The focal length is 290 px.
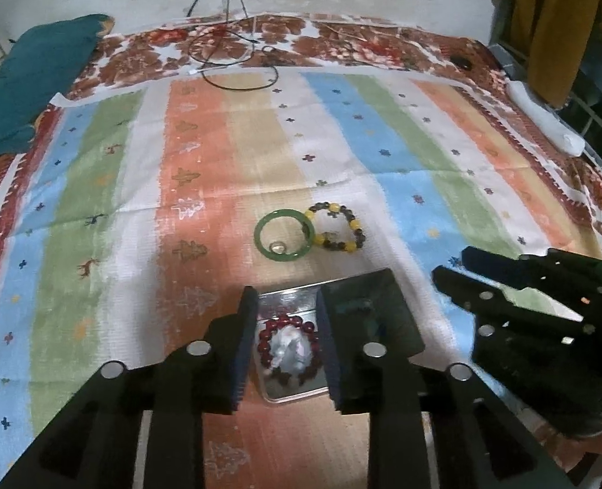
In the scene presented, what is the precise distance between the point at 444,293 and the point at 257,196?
0.929 feet

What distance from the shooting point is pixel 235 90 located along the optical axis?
0.537 m

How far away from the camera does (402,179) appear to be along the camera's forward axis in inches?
17.05

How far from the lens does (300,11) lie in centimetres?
76.2

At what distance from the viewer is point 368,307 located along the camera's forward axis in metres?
0.296

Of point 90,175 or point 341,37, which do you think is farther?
point 341,37

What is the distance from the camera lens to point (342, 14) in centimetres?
79.4

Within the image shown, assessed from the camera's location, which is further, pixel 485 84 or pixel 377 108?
pixel 485 84

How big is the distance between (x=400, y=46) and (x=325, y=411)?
1048 mm

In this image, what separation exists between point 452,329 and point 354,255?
0.153m

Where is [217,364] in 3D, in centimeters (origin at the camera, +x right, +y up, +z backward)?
(-2.4, -3.6, -7.8)

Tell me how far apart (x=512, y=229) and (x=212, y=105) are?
606mm

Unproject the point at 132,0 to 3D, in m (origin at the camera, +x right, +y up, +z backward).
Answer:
(-0.542, 0.787, -0.559)

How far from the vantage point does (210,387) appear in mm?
71

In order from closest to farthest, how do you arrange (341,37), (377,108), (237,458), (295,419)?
1. (237,458)
2. (295,419)
3. (377,108)
4. (341,37)

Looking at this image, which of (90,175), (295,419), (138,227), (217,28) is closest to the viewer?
(295,419)

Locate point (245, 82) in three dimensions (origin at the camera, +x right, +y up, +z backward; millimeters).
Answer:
(-120, 361, -564)

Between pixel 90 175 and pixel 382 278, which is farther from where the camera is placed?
pixel 90 175

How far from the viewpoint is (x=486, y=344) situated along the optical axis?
0.099 metres

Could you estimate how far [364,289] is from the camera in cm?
28.5

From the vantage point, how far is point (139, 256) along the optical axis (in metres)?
0.303

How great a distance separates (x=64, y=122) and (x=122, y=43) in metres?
0.395

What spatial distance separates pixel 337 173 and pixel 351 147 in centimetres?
8.1
